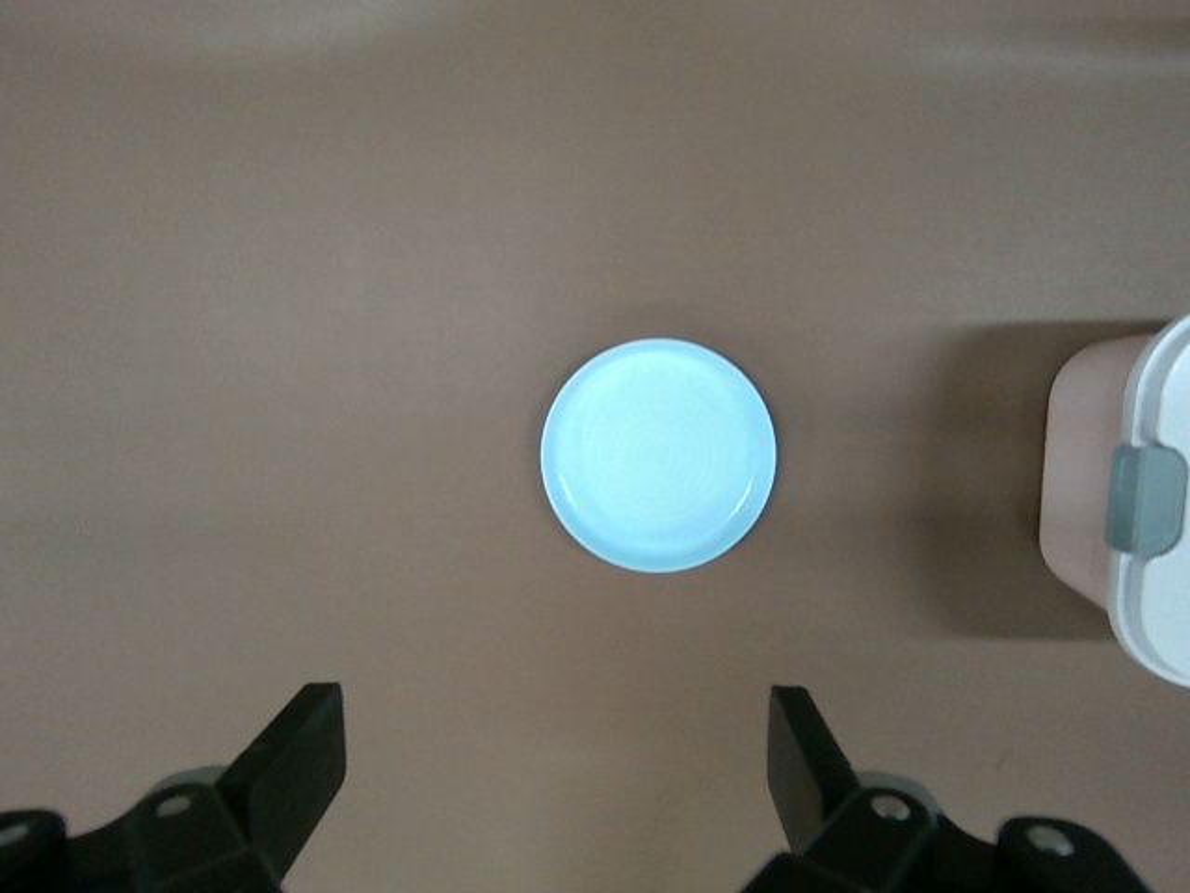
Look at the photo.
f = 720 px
> Hey, which is nearer the camera, the blue plate at pixel <661, 456> or the box at pixel <1163, 560>?
The box.
> Estimate the blue plate at pixel <661, 456>'s real width, not how big it looks in the image. [millimetres]
187mm.
